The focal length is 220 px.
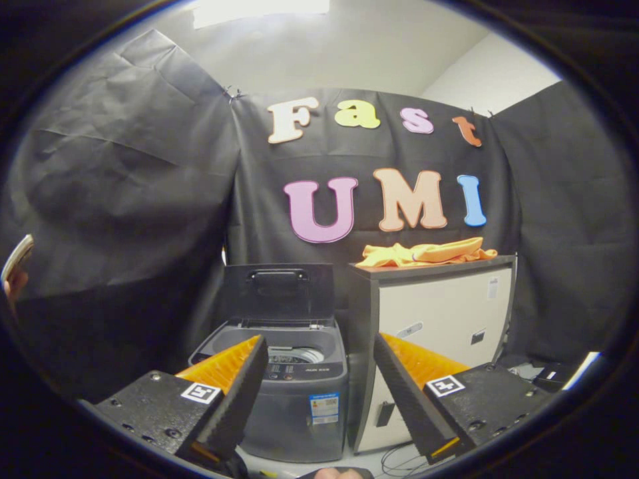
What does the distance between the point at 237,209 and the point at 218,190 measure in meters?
0.129

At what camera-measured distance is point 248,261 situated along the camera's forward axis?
0.853 m

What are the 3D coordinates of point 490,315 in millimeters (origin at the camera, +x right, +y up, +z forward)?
(395, -196, 356)

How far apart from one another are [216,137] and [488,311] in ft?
3.645

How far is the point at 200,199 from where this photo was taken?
2.087ft

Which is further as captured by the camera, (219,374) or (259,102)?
(259,102)

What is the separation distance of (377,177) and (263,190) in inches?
19.25

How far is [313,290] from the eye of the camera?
2.173 ft

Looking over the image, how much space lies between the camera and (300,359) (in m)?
0.571

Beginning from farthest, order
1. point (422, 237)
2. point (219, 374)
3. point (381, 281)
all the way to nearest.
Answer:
point (422, 237), point (381, 281), point (219, 374)

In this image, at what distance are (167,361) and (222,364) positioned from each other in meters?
0.653

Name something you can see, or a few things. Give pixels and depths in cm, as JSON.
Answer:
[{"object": "washing machine", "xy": [290, 392], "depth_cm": 33.5}, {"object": "orange clothes", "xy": [423, 253], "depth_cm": 38.4}, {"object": "white cabinet", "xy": [443, 313], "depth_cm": 35.2}]

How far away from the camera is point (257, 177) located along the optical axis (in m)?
0.896

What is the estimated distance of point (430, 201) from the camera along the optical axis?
869mm

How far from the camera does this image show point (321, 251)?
90.1 centimetres

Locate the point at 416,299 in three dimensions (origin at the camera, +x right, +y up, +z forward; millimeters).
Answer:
(174, -121, 351)

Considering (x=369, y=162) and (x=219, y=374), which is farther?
(x=369, y=162)

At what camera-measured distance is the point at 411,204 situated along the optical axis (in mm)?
867
